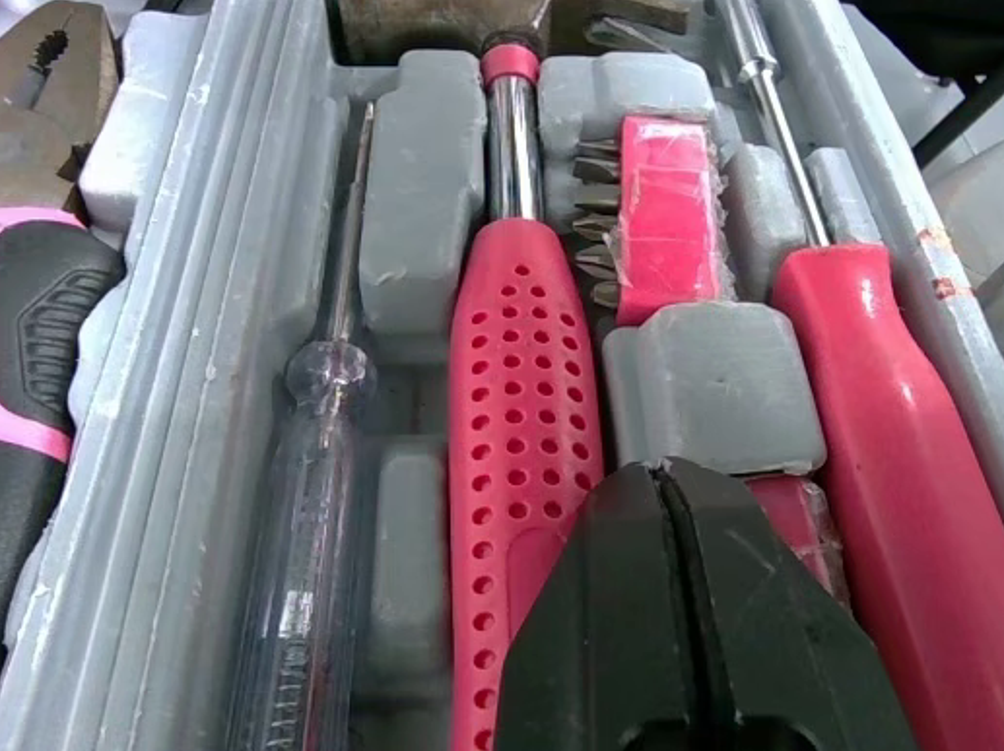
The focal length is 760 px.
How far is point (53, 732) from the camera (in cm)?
7.4
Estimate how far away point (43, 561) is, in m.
0.08
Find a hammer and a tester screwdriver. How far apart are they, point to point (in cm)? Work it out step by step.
Hammer: at (540, 8), depth ≈ 15.7 cm
Tester screwdriver: at (952, 620), depth ≈ 9.3 cm
Gap across the image ≈ 12.3 cm
Depth gap = 15.7 − 9.3 = 6.4 cm
Total distance = √(gap across the image² + depth gap²) = √(12.3² + 6.4²) = 13.9 cm
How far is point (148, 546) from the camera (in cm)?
8.7
